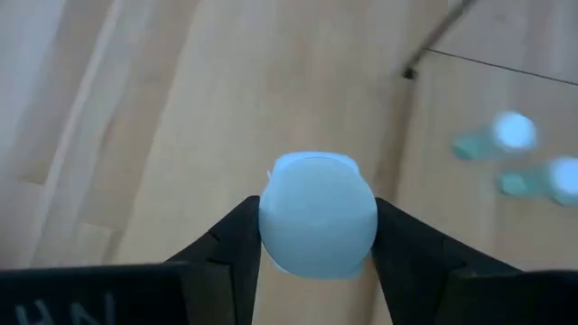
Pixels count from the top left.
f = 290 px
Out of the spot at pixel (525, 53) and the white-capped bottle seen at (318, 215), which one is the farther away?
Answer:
The spot at pixel (525, 53).
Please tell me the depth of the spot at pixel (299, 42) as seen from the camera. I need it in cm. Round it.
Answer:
~33 cm.
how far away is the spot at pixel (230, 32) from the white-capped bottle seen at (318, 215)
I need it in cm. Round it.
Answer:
~30 cm.
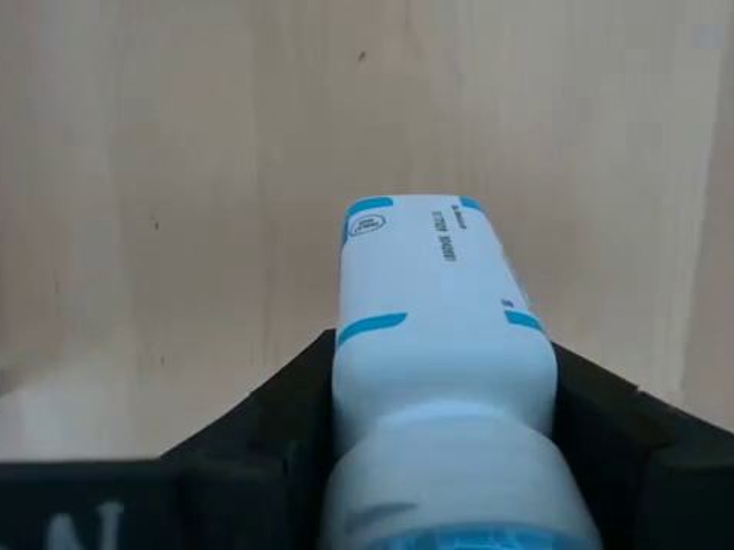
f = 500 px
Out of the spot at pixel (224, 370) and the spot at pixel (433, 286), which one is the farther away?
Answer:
The spot at pixel (224, 370).
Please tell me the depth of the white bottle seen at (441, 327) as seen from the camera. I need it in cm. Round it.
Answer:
~7 cm.
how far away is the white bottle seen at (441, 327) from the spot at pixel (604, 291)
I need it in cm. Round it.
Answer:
~11 cm.
